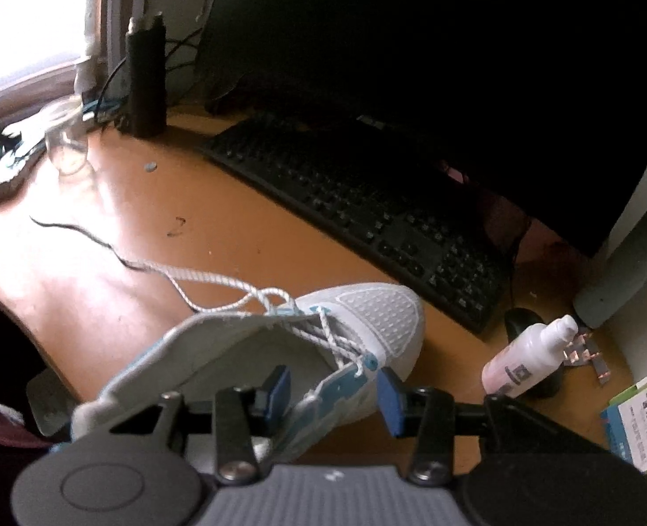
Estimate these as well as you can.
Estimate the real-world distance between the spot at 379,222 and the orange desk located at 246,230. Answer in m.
approx 0.145 metres
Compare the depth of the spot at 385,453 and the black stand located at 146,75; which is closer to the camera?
The spot at 385,453 sits closer.
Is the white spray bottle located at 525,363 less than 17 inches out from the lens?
yes
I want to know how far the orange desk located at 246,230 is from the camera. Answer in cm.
35.0 centimetres or so.
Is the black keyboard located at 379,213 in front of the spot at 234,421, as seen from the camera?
no
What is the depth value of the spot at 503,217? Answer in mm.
Roughly 395 millimetres.
